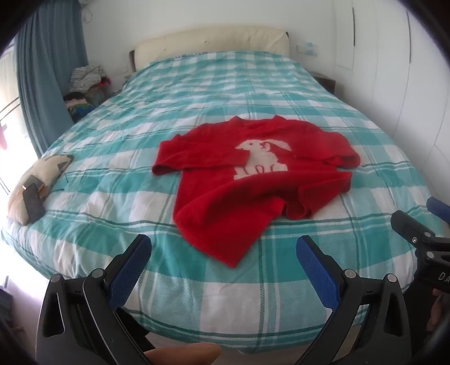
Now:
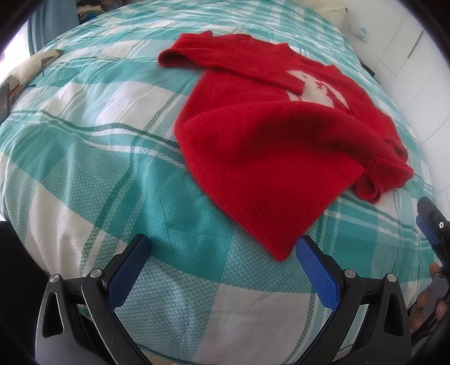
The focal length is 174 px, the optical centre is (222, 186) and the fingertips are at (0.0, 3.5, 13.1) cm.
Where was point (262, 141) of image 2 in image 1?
[214, 213]
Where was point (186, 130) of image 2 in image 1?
[178, 217]
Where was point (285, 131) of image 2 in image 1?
[226, 202]
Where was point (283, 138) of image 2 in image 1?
[227, 206]
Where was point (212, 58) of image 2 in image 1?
[184, 161]
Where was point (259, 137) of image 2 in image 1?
[212, 211]
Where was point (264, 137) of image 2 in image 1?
[215, 210]
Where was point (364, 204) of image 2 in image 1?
[299, 222]
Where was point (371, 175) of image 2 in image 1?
[300, 201]
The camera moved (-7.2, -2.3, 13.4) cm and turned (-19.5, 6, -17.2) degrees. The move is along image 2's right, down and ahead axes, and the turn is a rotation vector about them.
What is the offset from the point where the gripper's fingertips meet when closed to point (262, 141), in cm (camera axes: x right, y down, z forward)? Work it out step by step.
Same point in image 1: (214, 213)
Lens distortion: small
Corrected for the turn = (214, 213) rotated by (19.5, -6, 17.2) degrees = (197, 148)
Parallax in x = 197 - 262 = -65 px
Pixels from centre = 197 - 222 = -25 px
Depth = (focal length × move right - pixels from centre × move ahead) / parallax = (174 × (-7.2) - (-25) × 13.4) / (-65) = (-1252.8 - (-335)) / (-65) = -917.8 / (-65) = 14.1 cm
Right of the camera ≈ 3.4 cm
Down from the camera ≈ -3.8 cm
Offset = (right, down, depth) - fingertips = (3.4, -3.8, 14.1) - (0.0, 3.5, 13.1) = (3.4, -7.3, 1.0) cm
Would closing now pinch that exact spot? no
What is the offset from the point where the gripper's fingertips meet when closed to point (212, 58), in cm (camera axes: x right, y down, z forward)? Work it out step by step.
Same point in image 1: (184, 161)
Lens distortion: noticeable, but triangulation still works here
Corrected for the turn = (184, 161) rotated by (19.5, -6, 17.2) degrees = (179, 78)
Parallax in x = 179 - 212 = -33 px
Pixels from centre = 179 - 222 = -43 px
Depth = (focal length × move right - pixels from centre × move ahead) / parallax = (174 × (-7.2) - (-43) × 13.4) / (-33) = (-1252.8 - (-576.2)) / (-33) = -676.6 / (-33) = 20.5 cm
Right of the camera ≈ -1.4 cm
Down from the camera ≈ -18.8 cm
Offset = (right, down, depth) - fingertips = (-1.4, -18.8, 20.5) - (0.0, 3.5, 13.1) = (-1.4, -22.3, 7.4) cm
Would closing now pinch that exact spot? no
